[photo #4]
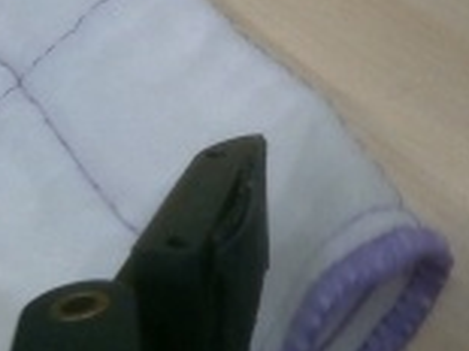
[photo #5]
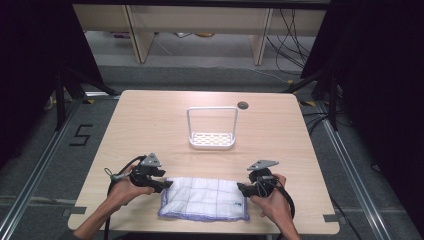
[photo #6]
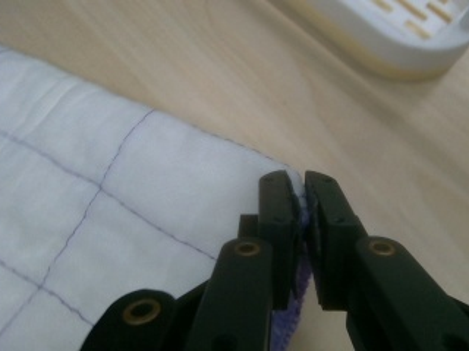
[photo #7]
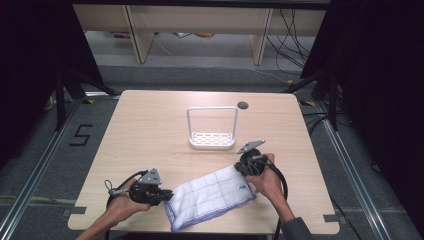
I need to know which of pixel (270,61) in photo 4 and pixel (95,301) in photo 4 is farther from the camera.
pixel (270,61) in photo 4

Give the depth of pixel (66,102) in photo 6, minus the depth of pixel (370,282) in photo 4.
4.5 centimetres

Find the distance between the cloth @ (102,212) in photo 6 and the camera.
13.8 centimetres

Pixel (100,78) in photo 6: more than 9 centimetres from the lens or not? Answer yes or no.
yes

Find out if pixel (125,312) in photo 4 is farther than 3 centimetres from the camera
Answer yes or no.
yes

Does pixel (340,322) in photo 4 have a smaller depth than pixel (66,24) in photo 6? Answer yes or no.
yes

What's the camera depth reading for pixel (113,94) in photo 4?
15.7 centimetres

